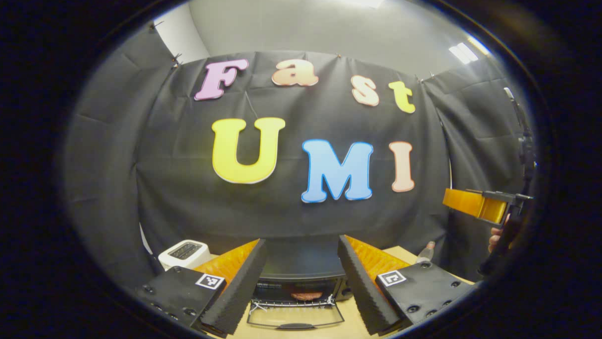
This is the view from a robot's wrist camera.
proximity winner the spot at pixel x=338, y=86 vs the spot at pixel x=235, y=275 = the spot at pixel x=235, y=275
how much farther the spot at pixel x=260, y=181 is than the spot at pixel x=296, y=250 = 17.7 centimeters
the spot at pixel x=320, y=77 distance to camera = 74.6 centimeters
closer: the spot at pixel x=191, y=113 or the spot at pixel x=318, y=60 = the spot at pixel x=191, y=113
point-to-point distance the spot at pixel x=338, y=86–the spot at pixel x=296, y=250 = 90.7 centimeters
